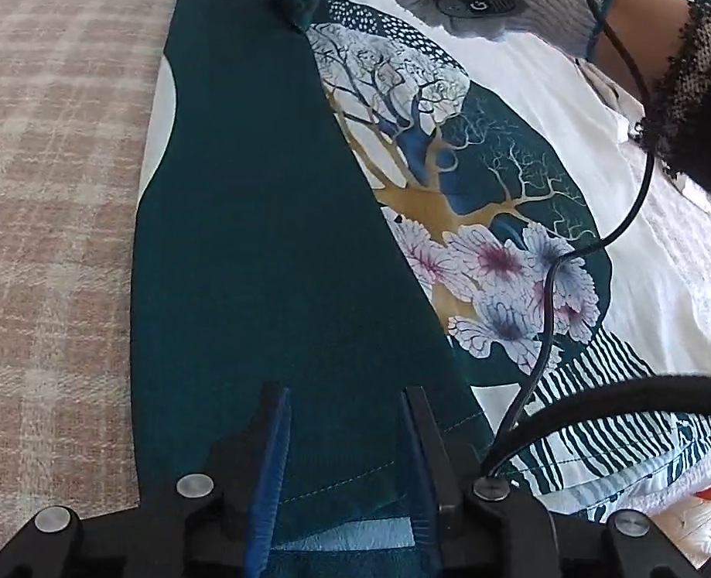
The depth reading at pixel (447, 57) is 36.3 cm.
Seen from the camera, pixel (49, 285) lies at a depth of 14.3 cm.
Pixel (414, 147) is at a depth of 25.9 cm.
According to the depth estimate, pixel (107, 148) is 18.4 cm from the camera.
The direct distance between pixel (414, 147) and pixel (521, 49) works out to 33.6 cm.
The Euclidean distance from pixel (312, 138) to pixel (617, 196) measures 27.6 cm.
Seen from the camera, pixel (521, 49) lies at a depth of 48.0 cm.
